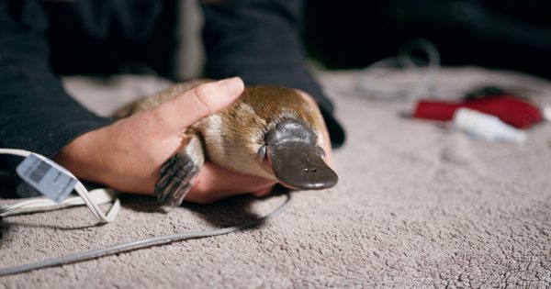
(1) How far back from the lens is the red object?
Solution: 0.619 meters.
